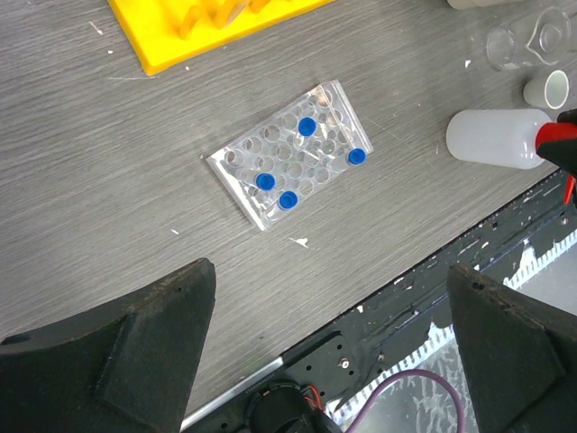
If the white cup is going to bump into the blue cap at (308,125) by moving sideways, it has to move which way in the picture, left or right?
Left.

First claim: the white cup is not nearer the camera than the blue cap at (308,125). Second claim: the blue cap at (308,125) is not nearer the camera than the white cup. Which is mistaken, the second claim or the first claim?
The second claim.

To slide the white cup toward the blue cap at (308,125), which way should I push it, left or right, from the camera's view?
Left.

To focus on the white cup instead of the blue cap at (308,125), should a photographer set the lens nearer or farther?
Farther.

